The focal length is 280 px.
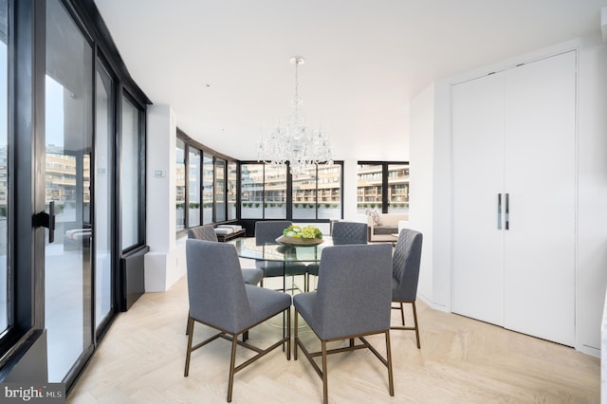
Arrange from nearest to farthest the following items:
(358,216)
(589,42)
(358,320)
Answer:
(358,320), (589,42), (358,216)

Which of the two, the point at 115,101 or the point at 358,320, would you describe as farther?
the point at 115,101

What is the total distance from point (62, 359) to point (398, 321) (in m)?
2.65

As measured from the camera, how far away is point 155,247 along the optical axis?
3.62m

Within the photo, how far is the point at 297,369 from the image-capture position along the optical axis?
1929 mm

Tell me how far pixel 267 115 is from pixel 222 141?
6.81 feet

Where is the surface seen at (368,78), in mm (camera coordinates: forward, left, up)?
(2852, -668, 1272)

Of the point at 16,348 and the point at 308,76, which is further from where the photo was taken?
the point at 308,76

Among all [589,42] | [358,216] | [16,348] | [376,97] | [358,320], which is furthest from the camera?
[358,216]

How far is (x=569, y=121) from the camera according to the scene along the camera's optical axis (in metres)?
2.30

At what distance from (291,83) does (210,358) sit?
2.68 meters

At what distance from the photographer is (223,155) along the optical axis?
746 centimetres

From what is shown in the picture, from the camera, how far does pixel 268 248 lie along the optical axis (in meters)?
2.56

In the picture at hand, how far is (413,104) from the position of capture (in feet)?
11.5

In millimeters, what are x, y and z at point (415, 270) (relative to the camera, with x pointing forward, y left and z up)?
(2189, -887, -543)

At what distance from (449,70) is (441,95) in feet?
0.89

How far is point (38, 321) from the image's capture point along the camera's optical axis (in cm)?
131

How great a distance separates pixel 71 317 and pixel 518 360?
3.18 m

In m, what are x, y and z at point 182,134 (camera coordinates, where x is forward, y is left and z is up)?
(5.01, 2.18, 1.22)

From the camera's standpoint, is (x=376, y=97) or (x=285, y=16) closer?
(x=285, y=16)

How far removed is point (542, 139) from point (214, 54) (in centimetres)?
294

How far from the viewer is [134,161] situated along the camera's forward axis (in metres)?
3.39

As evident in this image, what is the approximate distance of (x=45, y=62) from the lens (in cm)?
137
